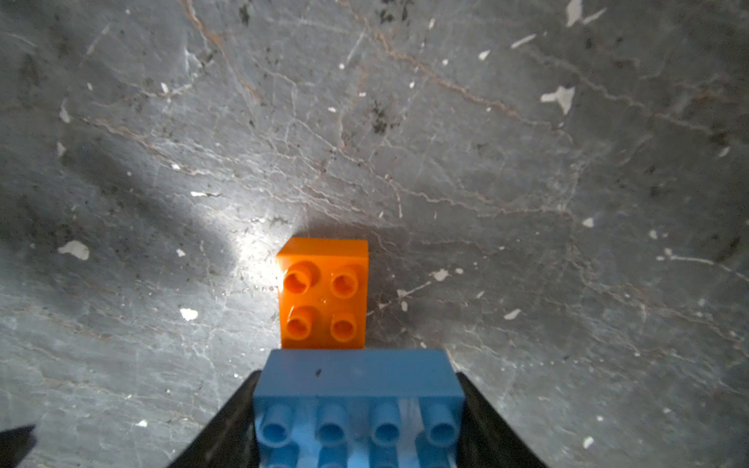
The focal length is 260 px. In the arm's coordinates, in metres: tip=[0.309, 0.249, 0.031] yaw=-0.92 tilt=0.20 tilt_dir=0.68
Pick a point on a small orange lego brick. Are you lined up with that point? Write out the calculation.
Small orange lego brick: pixel (323, 267)
Spot straight below the gripper: (363, 384)
Offset right in the picture ≈ -0.015 m
Offset up in the picture ≈ 0.040 m
Picture right, in the arm's axes = (cos(yaw), sin(yaw)) = (cos(-0.92), sin(-0.92)) = (0.606, -0.796)
Picture up, in the arm's axes = (-sin(yaw), cos(yaw)) = (0.796, 0.606)
Move = offset right · picture right + offset up · picture up = -0.015 · (0.606, -0.796) + 0.040 · (0.796, 0.606) = (0.023, 0.036) m
Goal = tip + move = (0.309, 0.249) + (0.023, 0.036) = (0.332, 0.285) m
Length of the move = √(0.023² + 0.036²) = 0.043 m
Lined up (within 0.02 m)? 0.043 ≥ 0.02, so no
